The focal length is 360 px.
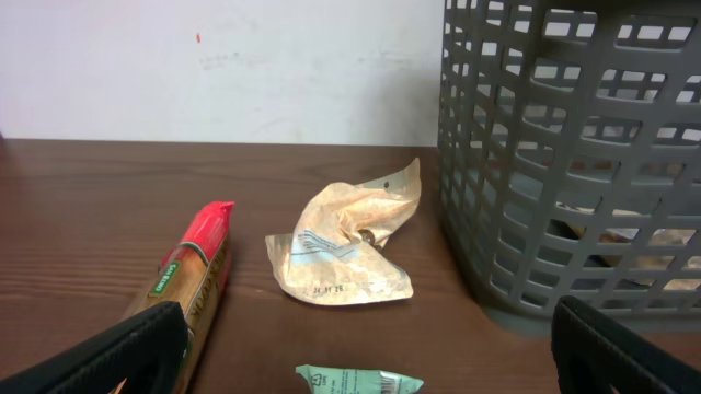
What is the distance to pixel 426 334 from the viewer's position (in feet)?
0.963

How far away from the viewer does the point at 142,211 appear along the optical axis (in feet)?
1.424

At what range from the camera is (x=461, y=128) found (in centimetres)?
31.7

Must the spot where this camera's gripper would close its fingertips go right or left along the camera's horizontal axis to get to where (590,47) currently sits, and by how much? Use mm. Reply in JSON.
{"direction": "right", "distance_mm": 110}

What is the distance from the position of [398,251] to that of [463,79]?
0.607 ft

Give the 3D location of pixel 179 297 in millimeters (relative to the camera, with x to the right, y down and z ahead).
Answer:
(-116, 67, 237)

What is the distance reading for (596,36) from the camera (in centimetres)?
15.7

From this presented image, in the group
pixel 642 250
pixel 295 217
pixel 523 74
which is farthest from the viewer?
pixel 295 217

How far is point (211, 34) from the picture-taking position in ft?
1.762

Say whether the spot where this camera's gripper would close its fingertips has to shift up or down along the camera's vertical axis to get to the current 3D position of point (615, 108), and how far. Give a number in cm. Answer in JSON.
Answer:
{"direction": "up", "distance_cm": 7.7}

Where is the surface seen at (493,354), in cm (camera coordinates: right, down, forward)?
(11.1, 12.4, 27.9)

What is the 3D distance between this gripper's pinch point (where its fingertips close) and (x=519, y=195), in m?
0.174

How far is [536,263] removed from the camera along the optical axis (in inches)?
9.44

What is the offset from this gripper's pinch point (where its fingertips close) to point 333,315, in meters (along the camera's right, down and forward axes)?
(-0.015, 0.069, 0.212)

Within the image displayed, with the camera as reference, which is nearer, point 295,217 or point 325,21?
point 295,217

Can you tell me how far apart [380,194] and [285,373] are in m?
0.194

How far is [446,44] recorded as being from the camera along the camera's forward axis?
346mm

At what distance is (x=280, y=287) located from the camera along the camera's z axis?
335 mm

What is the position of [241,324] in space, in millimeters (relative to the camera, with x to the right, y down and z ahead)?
(-93, 106, 297)

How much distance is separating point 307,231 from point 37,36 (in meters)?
0.558

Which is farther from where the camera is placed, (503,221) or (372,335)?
(372,335)

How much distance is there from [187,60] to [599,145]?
0.570 meters

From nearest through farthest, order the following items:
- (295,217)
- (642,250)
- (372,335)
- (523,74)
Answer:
(523,74) → (642,250) → (372,335) → (295,217)

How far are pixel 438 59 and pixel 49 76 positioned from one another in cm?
62.2

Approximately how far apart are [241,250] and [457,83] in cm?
27.2

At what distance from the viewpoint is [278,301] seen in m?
0.320

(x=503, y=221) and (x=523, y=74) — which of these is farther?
(x=503, y=221)
